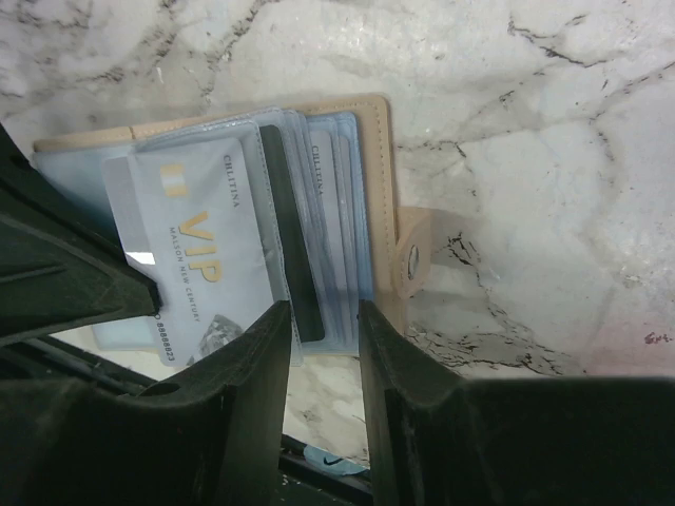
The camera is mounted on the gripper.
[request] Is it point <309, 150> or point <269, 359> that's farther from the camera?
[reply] Point <309, 150>.
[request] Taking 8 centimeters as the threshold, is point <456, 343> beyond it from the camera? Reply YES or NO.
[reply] YES.
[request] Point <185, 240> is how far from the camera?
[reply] 15.2 centimeters.
